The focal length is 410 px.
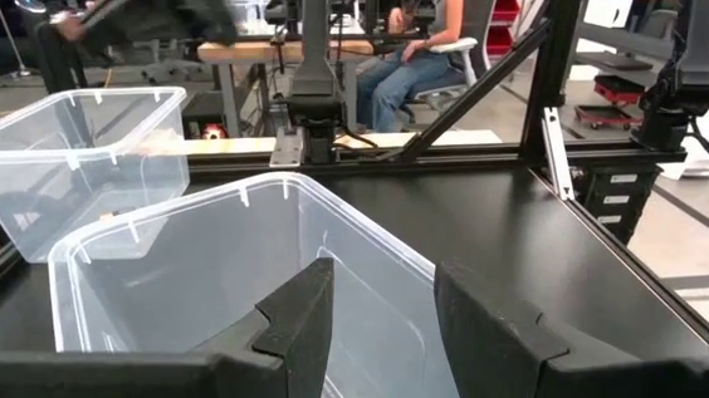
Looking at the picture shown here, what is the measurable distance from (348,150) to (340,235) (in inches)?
17.33

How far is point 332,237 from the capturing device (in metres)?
0.332

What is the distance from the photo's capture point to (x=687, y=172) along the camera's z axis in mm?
2802

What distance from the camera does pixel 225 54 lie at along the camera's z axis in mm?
2062

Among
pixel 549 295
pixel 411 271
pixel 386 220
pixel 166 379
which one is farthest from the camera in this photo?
pixel 386 220

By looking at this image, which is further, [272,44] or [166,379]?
[272,44]

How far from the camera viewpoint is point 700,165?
277.6 centimetres

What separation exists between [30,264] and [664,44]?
3.801 meters

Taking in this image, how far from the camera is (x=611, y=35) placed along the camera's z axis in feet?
10.822

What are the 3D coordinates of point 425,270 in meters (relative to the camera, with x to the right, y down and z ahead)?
(0.044, 0.045, 0.252)

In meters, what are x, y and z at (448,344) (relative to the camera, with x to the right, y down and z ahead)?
(0.022, 0.034, 0.094)

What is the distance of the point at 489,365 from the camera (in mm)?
73

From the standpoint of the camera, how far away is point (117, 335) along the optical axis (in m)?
0.291

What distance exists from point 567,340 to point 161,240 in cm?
31.9

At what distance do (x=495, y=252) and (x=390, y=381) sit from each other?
0.922 ft

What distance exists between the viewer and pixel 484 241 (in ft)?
1.822

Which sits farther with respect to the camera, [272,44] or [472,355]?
[272,44]

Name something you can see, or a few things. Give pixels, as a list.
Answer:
- seated person [419,48]
